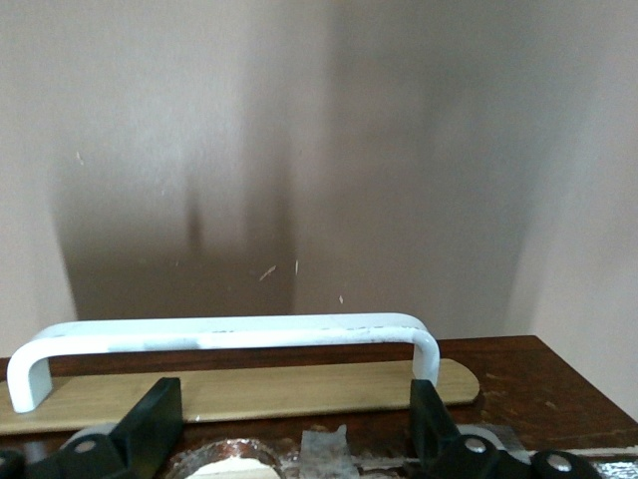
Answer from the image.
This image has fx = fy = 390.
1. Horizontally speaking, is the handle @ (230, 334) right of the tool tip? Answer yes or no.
no
